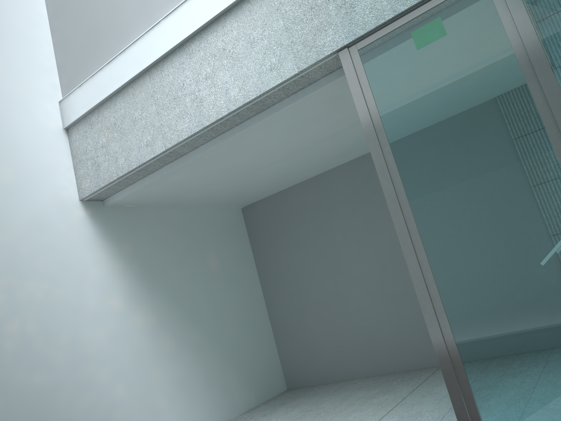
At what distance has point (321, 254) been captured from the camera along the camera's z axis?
4.89 m

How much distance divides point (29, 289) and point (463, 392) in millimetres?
2791

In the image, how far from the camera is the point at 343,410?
358 centimetres

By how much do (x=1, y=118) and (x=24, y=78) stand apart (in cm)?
44

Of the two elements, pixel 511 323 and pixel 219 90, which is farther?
pixel 219 90

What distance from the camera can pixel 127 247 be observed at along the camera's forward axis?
4.08 m

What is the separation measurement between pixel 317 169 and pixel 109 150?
197cm

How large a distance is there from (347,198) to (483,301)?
2.65 metres

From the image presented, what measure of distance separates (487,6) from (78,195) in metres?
3.17

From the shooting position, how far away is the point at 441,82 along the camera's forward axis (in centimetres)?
229

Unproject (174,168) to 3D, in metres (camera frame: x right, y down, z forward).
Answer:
(-0.78, -0.18, 3.57)

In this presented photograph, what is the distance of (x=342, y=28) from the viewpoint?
2566mm

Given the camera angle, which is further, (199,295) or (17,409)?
(199,295)

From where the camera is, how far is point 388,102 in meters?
2.44

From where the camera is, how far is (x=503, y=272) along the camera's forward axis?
2.11m

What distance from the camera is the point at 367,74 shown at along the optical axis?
251cm

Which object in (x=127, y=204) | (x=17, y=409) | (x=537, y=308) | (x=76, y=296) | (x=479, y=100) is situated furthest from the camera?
(x=127, y=204)

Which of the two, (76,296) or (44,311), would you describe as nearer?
(44,311)

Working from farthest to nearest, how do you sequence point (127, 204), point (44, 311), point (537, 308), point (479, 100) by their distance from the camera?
point (127, 204) → point (44, 311) → point (479, 100) → point (537, 308)

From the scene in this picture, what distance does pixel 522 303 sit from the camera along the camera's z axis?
6.77 ft

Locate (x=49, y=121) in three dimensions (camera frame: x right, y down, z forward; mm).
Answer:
(-1856, -579, 3894)

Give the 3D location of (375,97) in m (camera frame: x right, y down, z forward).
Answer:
(0.49, -0.49, 2.48)

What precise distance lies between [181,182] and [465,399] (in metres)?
2.64
